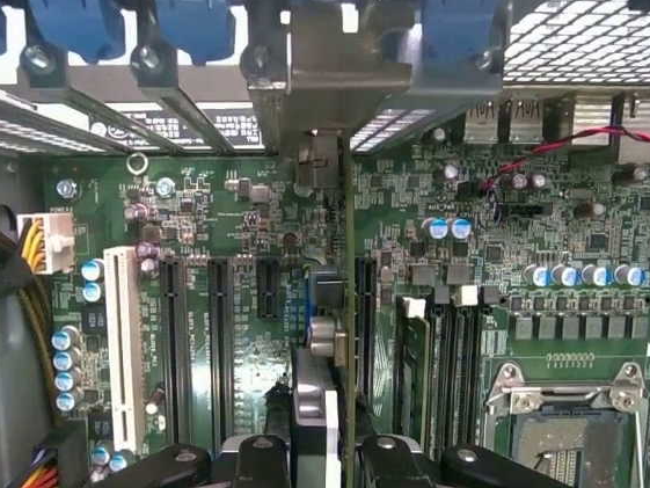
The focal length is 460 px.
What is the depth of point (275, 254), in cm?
19.6
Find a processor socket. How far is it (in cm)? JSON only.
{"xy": [568, 432], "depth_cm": 20.6}
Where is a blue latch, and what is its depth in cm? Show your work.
Location: (187, 19)
Opposite edges: (159, 22), (235, 22)
Apparent size = 235 - 159 = 76 px
Physical size ~ 1.2 cm
Depth = focal length * physical size / apparent size = 460 * 1.2 / 76 = 7.3 cm
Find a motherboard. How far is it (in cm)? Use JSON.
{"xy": [221, 211], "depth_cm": 19.4}
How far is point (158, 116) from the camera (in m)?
0.119
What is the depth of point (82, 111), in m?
0.106
